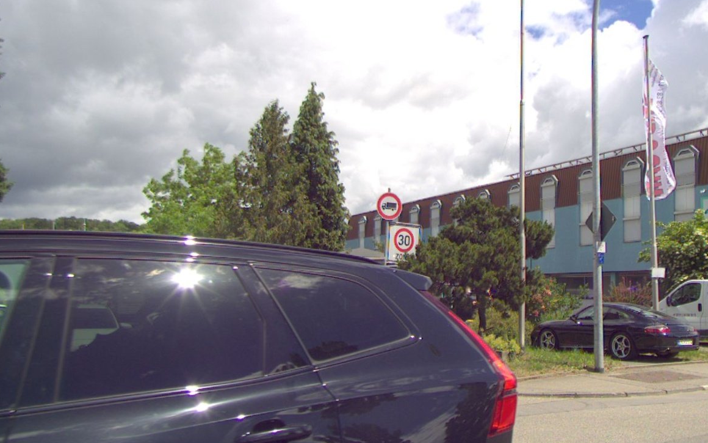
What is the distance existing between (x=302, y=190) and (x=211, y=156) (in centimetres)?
1349

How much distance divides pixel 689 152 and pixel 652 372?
99.0ft

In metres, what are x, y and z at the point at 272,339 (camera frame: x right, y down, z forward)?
(-0.41, 0.58, 3.05)

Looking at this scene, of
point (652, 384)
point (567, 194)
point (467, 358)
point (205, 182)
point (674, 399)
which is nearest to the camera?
point (467, 358)

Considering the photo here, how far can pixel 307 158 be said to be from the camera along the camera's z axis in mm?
31965

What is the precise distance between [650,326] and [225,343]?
12.9 m

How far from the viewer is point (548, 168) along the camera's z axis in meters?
47.1

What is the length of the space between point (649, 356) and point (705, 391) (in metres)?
4.15

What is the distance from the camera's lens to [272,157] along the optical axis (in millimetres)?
30707

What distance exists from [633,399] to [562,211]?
38198 mm

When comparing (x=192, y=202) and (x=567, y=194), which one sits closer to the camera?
(x=192, y=202)

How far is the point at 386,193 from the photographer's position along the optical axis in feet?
45.1

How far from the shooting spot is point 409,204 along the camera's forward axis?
208ft

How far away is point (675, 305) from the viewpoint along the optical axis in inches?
705

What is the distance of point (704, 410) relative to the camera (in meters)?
7.54

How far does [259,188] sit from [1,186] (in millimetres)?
13067

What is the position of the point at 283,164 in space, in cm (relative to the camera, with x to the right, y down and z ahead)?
(-351, -271, 3087)

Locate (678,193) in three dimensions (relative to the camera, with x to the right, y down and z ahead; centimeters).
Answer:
(2021, -168, 3675)

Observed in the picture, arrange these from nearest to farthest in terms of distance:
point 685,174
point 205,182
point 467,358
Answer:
point 467,358, point 685,174, point 205,182

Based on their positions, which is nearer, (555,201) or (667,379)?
(667,379)

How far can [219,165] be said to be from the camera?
1730 inches

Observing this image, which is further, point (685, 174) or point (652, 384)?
point (685, 174)

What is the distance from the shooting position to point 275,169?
102ft
